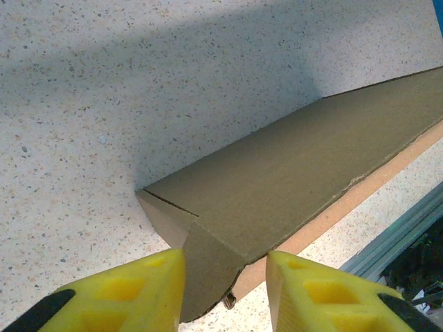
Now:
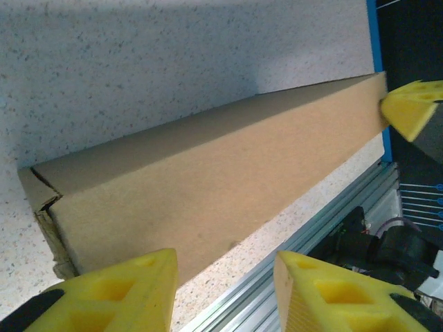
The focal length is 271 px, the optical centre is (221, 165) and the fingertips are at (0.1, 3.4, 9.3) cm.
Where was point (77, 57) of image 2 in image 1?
[153, 96]
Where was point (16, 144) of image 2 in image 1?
[114, 171]
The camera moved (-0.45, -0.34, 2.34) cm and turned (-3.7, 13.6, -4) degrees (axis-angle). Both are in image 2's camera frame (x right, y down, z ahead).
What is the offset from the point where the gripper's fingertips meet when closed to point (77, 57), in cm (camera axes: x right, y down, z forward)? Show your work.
Match in image 1: (153, 96)
Lens distortion: small
Without the rotation = (153, 96) rotated by (3.7, -13.6, 4) degrees = (83, 62)
Disparity in x = 83 - 77 = 6 px, too small to triangulate
Depth: about 23.2 cm
Right of the camera: about -12.5 cm
Down from the camera: about -9.4 cm
Offset = (right, down, depth) - fingertips = (-12.5, -9.4, 23.2) - (0.1, 3.4, 9.3) = (-12.6, -12.8, 13.9) cm
Between the fingers? no
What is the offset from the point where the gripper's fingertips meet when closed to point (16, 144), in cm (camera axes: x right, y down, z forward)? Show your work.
Match in image 1: (114, 171)
Lens distortion: small, but there's too little parallax to triangulate reliably
Depth: about 20.9 cm
Right of the camera: about -16.0 cm
Down from the camera: about -1.7 cm
Offset = (right, down, depth) - fingertips = (-16.0, -1.7, 20.9) - (0.1, 3.4, 9.3) = (-16.1, -5.1, 11.6) cm
Between the fingers? no
